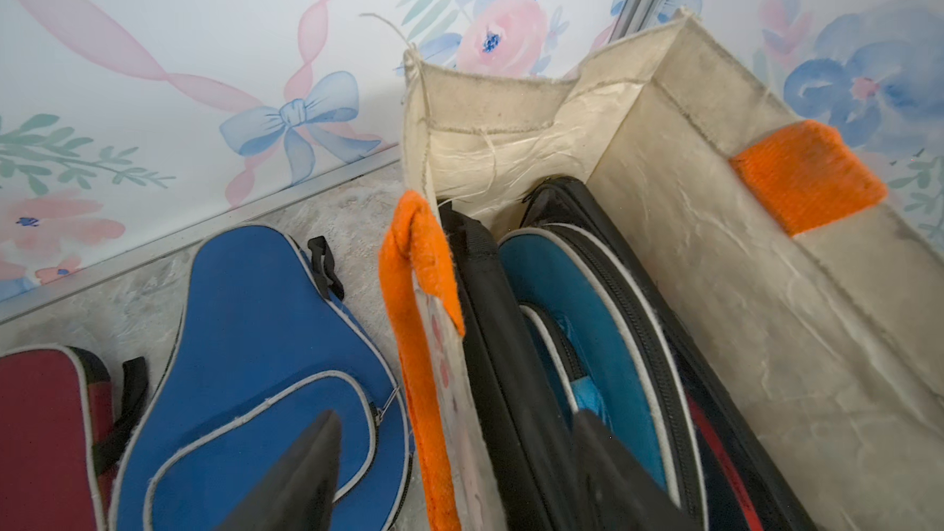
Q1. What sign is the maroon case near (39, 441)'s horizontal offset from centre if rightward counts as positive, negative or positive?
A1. Negative

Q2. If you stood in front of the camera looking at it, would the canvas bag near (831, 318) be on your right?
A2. No

